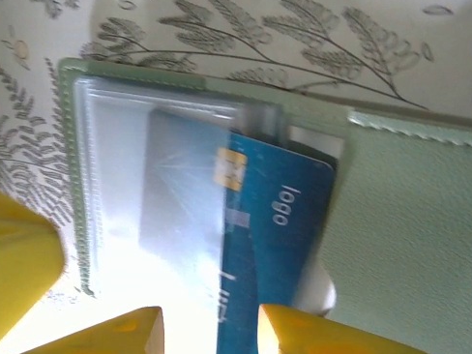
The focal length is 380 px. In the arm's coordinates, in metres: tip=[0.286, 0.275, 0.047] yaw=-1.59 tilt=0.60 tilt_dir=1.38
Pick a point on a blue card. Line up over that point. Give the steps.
Blue card: pixel (277, 229)
Spot straight below the gripper: (253, 278)
Gap right in the picture ≈ 0.007 m
Gap up in the picture ≈ 0.017 m
Picture right, in the arm's axes = (cos(yaw), sin(yaw)) = (cos(-1.59), sin(-1.59)) = (-0.019, -1.000)
Picture up, in the arm's axes = (-sin(yaw), cos(yaw)) = (1.000, -0.019)
Move = gap right * picture right + gap up * picture up = 0.007 * (-0.019, -1.000) + 0.017 * (1.000, -0.019) = (0.017, -0.007) m
New position = tip + move = (0.286, 0.275) + (0.017, -0.007) = (0.303, 0.268) m
Length of the move = sqrt(0.017^2 + (-0.007)^2) = 0.018 m
Lined up before moving (within 0.02 m)? 0.018 < 0.02, so yes
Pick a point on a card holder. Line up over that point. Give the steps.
Card holder: pixel (417, 238)
Spot straight below the gripper: (253, 278)
Gap right in the picture ≈ 0.040 m
Gap up in the picture ≈ 0.019 m
Picture right, in the arm's axes = (cos(yaw), sin(yaw)) = (cos(-1.59), sin(-1.59)) = (-0.019, -1.000)
Picture up, in the arm's axes = (-sin(yaw), cos(yaw)) = (1.000, -0.019)
Move = gap right * picture right + gap up * picture up = 0.040 * (-0.019, -1.000) + 0.019 * (1.000, -0.019) = (0.018, -0.040) m
New position = tip + move = (0.286, 0.275) + (0.018, -0.040) = (0.304, 0.235) m
Length of the move = sqrt(0.018^2 + (-0.040)^2) = 0.044 m
Lined up before moving (within 0.02 m)? 0.044 >= 0.02, so no
